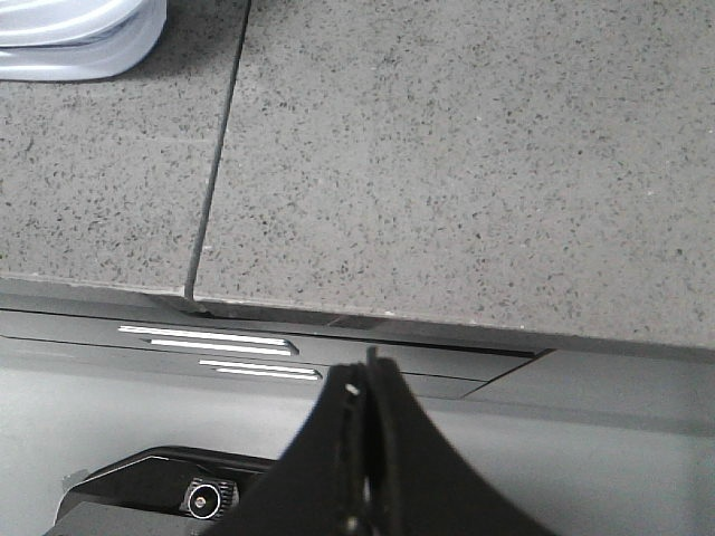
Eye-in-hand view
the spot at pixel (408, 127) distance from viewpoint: 11.5 in
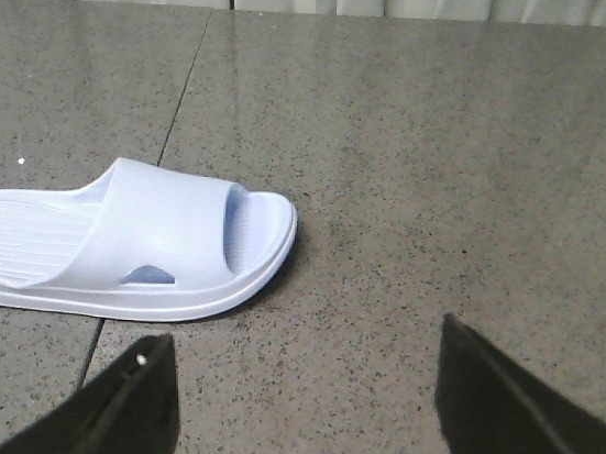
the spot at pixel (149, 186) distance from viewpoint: 13.3 in
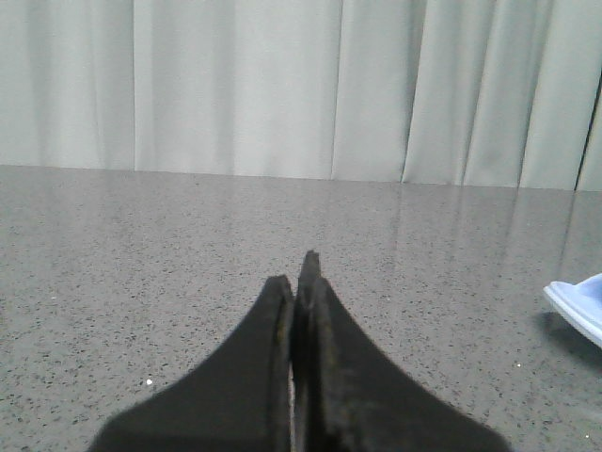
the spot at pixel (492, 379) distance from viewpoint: 11.0 in
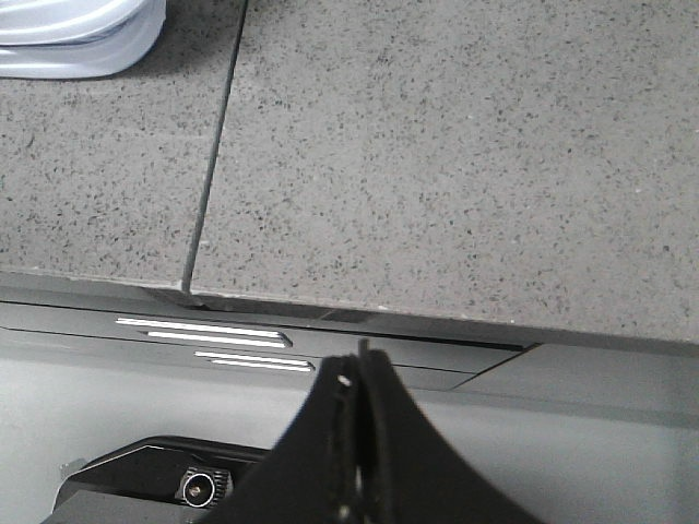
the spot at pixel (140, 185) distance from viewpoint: 11.3 in
